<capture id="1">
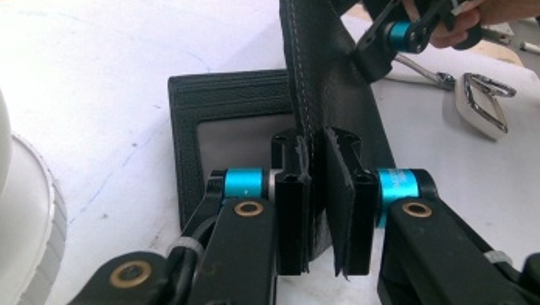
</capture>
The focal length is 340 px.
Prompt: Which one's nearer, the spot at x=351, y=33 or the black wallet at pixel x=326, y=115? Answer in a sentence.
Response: The black wallet at pixel x=326, y=115 is closest.

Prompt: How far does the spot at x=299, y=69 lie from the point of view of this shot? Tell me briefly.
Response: 11.5 centimetres from the camera.

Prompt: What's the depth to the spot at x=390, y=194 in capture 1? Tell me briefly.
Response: 8.1 centimetres.

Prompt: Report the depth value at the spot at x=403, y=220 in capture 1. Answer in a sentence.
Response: The depth is 6.9 centimetres.

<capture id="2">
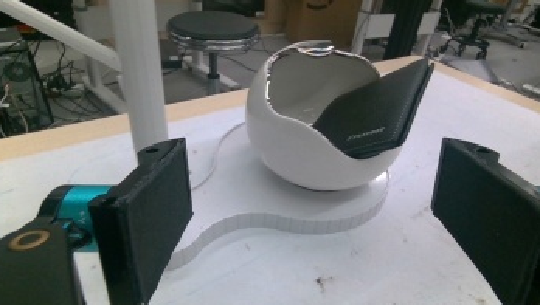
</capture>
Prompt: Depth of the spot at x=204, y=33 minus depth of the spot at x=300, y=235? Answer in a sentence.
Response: The gap is 80.9 centimetres.

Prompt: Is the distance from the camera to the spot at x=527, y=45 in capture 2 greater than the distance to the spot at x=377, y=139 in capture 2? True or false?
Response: true

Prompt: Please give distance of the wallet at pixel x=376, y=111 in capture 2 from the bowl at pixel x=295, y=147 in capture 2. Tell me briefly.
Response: Looks like 6.7 centimetres.

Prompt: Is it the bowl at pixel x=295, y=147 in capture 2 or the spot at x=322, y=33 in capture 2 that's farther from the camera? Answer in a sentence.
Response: My answer is the spot at x=322, y=33 in capture 2.

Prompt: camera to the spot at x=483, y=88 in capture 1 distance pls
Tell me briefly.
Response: 29.1 centimetres from the camera.

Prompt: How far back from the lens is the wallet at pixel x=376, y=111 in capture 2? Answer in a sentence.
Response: The depth is 24.8 centimetres.

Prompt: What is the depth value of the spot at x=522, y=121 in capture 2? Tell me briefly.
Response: 47.1 centimetres, roughly.

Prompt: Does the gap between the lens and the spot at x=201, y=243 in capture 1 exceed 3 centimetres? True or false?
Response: true

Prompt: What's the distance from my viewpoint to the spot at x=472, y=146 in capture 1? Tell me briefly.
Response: Looks like 24.5 centimetres.

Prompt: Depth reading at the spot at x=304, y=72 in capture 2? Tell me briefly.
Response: Maybe 31.0 centimetres.

